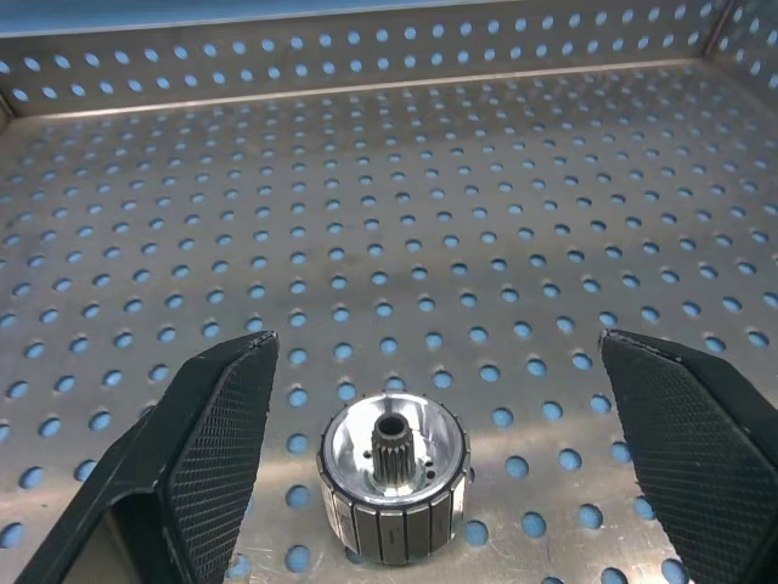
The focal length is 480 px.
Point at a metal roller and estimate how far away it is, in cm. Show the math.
Position in the image: (393, 459)
Opposite edges: (321, 478), (467, 478)
Size in the image = 467 - 321 = 146 px
Physical size ≈ 4.6 cm
Depth = focal length * physical size / size in the image = 480 * 4.6 / 146 = 15.1 cm
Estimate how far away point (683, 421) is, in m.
0.075
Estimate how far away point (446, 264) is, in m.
0.253
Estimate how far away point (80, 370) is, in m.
0.217
